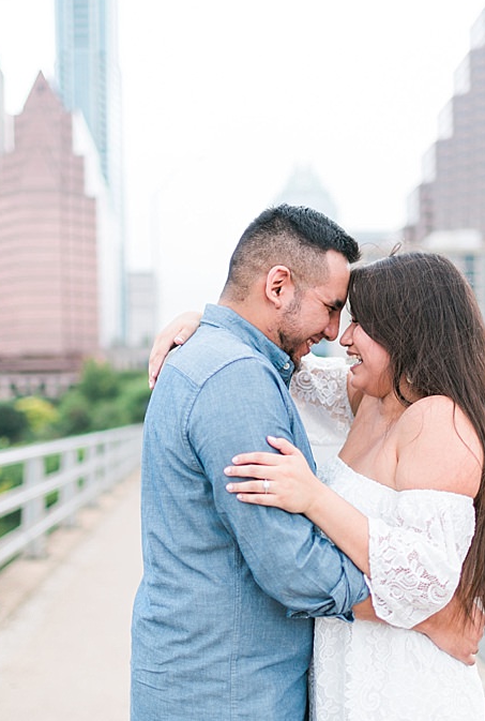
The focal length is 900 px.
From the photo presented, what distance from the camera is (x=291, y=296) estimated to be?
1891 mm

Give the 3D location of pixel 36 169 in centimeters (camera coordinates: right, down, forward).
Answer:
(-913, -844, 4090)

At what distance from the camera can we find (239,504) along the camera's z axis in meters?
1.60

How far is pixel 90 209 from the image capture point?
4444 cm

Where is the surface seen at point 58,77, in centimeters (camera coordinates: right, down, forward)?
(-996, -1525, 5009)

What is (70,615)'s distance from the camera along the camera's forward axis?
6055 millimetres

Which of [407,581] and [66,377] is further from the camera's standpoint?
[66,377]

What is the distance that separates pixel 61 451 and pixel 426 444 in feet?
23.7

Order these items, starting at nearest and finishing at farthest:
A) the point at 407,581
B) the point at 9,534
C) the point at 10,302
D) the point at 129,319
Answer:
the point at 407,581
the point at 9,534
the point at 10,302
the point at 129,319

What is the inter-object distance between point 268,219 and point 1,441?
16004 millimetres

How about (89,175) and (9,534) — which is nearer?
(9,534)

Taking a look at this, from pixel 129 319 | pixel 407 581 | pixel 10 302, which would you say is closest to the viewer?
pixel 407 581

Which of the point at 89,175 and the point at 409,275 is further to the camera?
the point at 89,175

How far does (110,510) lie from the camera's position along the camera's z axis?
39.6 ft

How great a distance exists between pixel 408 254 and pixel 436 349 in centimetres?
21

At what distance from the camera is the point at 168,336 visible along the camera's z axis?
2.12 m

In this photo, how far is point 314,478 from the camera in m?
1.65

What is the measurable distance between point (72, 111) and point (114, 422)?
25.2 m

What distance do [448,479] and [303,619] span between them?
1.34 ft

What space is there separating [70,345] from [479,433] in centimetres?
3626

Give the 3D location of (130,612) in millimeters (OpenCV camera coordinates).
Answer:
(-778, 1741, 6176)

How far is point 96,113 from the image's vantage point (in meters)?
51.8

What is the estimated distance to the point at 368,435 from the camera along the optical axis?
6.69 feet
